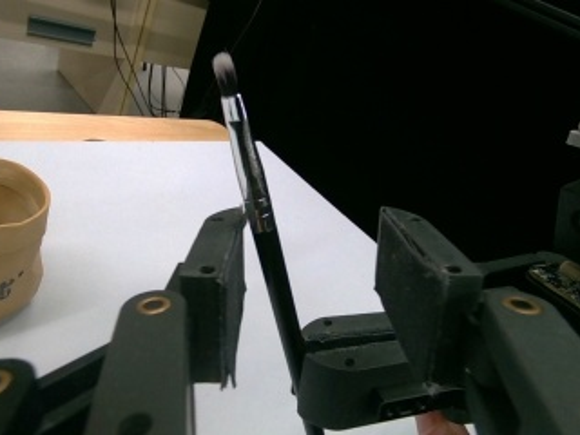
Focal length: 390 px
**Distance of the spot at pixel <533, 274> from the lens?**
I'd estimate 15.1 cm.

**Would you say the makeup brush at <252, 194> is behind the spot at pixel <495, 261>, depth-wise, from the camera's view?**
No

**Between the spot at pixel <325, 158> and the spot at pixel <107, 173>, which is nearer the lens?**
Going with the spot at pixel <107, 173>.

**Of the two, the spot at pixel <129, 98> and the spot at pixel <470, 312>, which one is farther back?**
The spot at pixel <129, 98> lies farther out.

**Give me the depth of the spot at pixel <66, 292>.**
26.2 cm, roughly.

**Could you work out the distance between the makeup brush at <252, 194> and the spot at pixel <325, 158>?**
123.1 cm

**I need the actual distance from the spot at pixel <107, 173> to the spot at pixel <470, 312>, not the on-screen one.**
It's about 38.8 cm.

